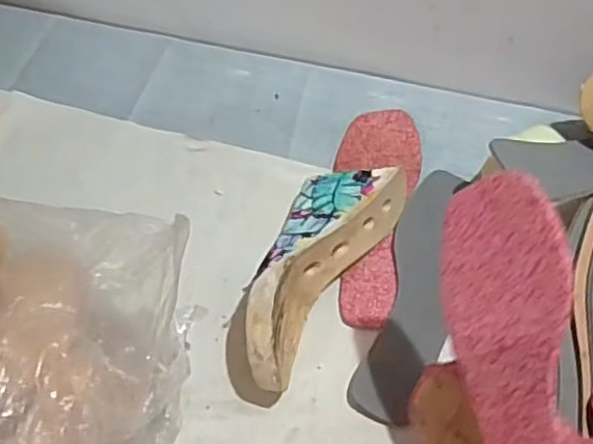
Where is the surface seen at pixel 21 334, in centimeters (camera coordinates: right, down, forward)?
(-18.5, 7.7, 45.5)

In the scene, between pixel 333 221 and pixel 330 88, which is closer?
pixel 333 221

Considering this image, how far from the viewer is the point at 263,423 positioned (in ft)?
1.851

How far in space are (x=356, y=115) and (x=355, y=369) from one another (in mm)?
279

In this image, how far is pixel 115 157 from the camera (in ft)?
2.369

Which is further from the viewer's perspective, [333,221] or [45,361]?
[333,221]

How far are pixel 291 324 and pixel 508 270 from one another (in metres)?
0.223

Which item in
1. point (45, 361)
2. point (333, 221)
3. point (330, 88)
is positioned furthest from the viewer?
point (330, 88)

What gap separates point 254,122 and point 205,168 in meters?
0.082

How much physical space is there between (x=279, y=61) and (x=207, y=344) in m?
0.343

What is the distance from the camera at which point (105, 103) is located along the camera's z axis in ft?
2.513

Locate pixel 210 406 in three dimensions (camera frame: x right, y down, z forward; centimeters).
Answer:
(-7.4, 15.9, 57.2)

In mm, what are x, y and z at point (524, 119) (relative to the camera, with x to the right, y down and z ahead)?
(239, -105, 711)

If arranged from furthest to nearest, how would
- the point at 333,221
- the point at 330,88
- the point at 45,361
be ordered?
the point at 330,88, the point at 333,221, the point at 45,361

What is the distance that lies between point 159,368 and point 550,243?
28.5cm

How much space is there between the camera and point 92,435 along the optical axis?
464mm

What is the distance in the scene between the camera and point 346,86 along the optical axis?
2.441 ft

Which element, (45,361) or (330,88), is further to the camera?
(330,88)

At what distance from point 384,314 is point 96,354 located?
25.2 centimetres

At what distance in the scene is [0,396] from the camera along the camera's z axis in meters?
0.435

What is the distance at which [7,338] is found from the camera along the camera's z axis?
45.1 centimetres

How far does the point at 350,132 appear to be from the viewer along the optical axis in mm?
715

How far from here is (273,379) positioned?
1.735 ft
